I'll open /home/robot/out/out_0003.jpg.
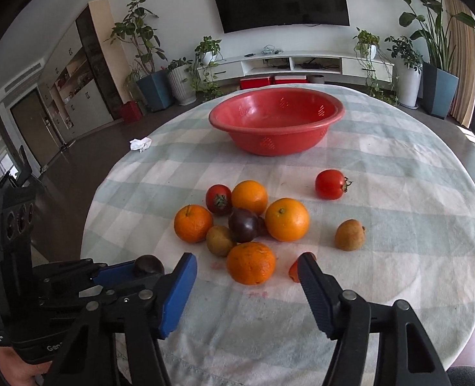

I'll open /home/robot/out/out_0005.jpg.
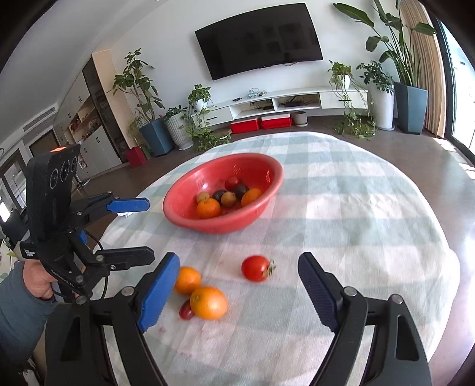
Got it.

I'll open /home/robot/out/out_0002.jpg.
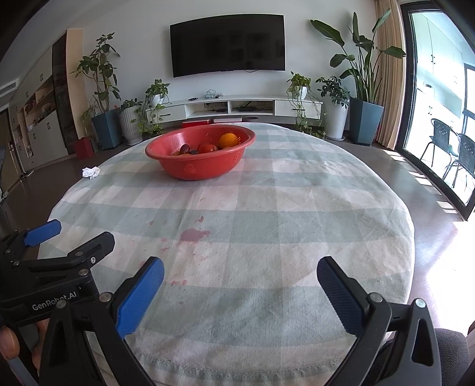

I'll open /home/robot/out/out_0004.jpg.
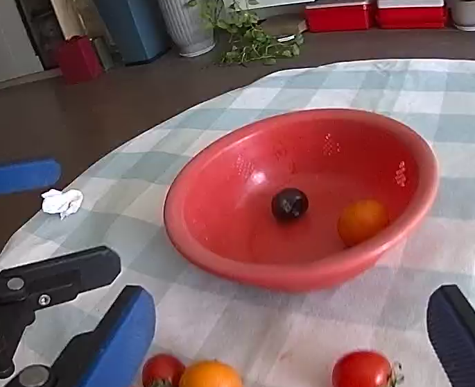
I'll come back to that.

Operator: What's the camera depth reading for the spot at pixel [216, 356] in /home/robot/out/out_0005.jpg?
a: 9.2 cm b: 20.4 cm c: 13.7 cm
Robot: c
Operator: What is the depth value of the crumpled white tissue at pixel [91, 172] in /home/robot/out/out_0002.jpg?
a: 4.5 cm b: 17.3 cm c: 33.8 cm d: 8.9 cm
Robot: c
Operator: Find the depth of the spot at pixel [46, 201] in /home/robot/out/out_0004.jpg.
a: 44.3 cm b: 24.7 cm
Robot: a
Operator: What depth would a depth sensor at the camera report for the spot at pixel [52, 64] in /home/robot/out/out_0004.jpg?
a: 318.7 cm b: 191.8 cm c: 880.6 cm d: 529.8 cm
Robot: a
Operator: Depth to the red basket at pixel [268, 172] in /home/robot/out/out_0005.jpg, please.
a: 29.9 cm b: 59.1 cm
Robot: a
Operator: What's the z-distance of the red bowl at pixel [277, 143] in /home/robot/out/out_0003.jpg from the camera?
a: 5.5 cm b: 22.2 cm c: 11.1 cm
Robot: b
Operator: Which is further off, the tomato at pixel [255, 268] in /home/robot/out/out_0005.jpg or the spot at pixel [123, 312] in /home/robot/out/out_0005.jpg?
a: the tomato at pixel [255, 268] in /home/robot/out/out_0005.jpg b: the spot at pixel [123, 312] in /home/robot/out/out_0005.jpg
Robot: a
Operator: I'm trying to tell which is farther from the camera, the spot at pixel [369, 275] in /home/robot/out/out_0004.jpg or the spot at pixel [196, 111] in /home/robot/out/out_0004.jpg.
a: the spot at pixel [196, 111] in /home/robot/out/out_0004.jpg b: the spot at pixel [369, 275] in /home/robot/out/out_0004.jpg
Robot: a
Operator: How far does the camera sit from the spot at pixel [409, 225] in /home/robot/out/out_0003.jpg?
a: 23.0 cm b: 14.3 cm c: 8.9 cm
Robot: b
